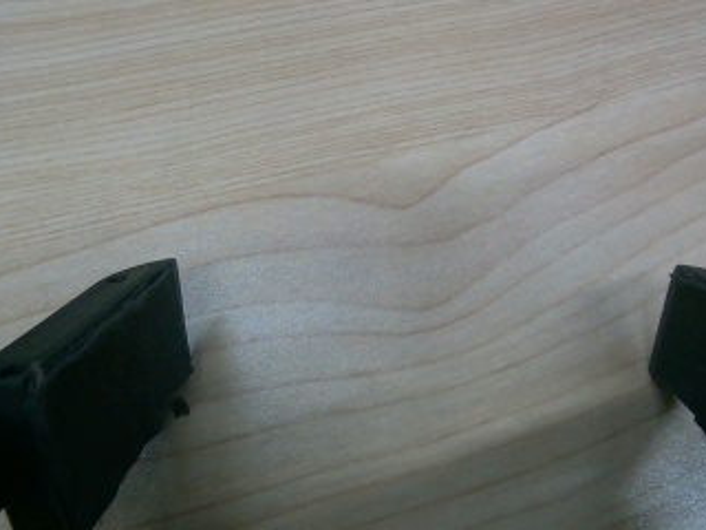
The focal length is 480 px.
range offset the spot at pixel (243, 56) behind the spot at pixel (422, 367) (cm) ... 3.3
range offset the spot at pixel (76, 149) behind the spot at pixel (294, 411) (cm) ... 2.2
range offset the spot at pixel (175, 43) behind the spot at pixel (530, 358) (cm) ... 3.2
the spot at pixel (76, 149) to the spot at pixel (243, 56) straight line (cm) ... 5.6
